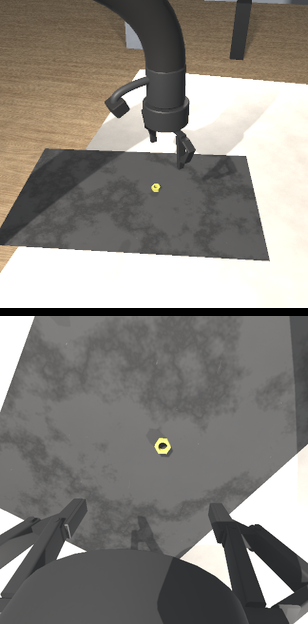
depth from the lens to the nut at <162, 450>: 22.2 centimetres
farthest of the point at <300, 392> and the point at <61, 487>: the point at <61, 487>
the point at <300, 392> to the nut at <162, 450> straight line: 15.6 centimetres
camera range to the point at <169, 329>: 17.6 centimetres
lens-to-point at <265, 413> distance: 20.3 centimetres
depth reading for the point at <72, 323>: 17.9 centimetres
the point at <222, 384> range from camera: 19.3 centimetres
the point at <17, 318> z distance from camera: 18.1 centimetres
